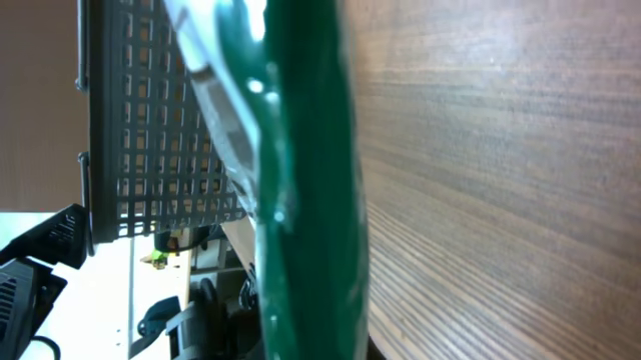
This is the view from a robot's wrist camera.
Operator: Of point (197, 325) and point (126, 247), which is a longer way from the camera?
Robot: point (126, 247)
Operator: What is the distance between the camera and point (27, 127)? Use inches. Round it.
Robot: 30 inches
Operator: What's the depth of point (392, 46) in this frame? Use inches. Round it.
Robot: 13 inches
